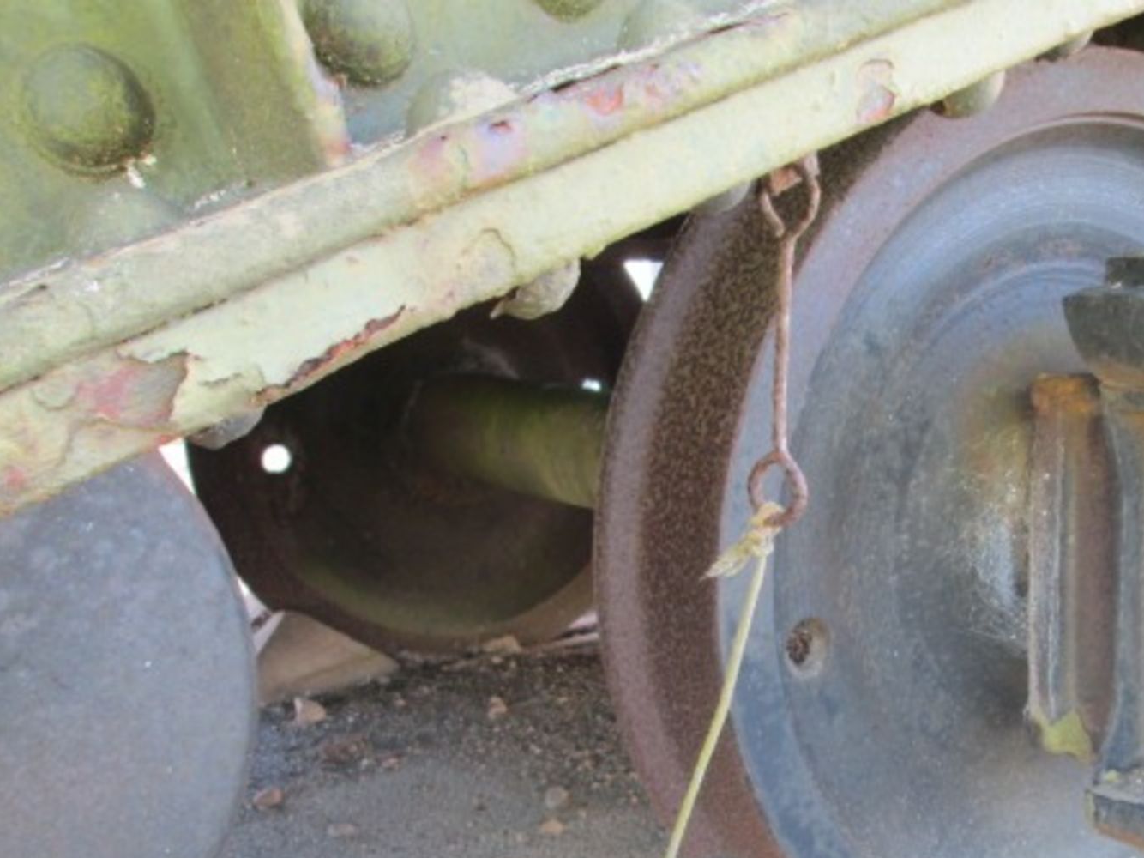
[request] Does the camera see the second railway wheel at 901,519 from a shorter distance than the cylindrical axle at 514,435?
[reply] Yes
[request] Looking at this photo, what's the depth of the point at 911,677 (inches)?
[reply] 93
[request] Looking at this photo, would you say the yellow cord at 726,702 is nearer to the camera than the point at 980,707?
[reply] Yes
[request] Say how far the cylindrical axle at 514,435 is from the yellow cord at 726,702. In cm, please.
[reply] 110
